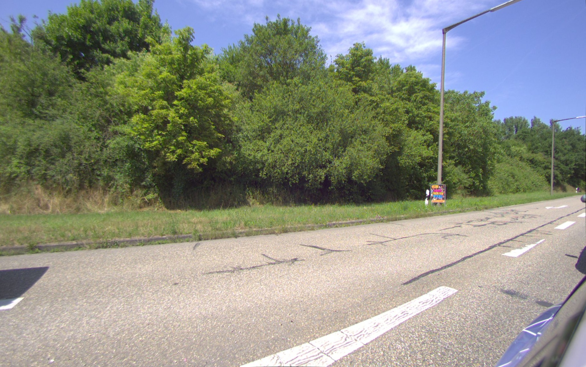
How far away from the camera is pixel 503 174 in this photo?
1524 inches

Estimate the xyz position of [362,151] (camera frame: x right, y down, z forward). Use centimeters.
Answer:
(353, -133, 1454)

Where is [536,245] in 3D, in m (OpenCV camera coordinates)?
(5.83, 1.47, 7.14)

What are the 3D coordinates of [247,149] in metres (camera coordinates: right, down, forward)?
(-2.04, -1.42, 14.73)

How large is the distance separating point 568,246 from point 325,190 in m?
12.5

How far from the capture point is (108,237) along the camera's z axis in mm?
6283

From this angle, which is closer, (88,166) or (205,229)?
(205,229)

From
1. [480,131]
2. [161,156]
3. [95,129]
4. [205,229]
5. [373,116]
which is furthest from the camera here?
[480,131]

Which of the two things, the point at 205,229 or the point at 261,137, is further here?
the point at 261,137

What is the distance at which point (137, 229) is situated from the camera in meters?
7.35

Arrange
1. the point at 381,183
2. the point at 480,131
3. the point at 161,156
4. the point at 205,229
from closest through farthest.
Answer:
the point at 205,229 < the point at 161,156 < the point at 381,183 < the point at 480,131

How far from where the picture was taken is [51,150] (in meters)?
12.0

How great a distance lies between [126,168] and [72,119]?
358 centimetres

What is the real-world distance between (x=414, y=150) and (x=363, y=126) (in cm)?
471

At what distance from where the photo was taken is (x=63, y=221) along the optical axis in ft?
27.1

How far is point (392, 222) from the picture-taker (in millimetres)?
10373

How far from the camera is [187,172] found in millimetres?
13725

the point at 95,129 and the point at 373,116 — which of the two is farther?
the point at 373,116

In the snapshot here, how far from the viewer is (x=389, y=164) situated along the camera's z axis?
19.1m

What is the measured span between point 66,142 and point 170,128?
4.60 metres

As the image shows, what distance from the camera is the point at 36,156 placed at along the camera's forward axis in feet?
40.5

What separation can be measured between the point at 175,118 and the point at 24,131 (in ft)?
20.7

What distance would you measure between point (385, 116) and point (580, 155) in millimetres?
58586
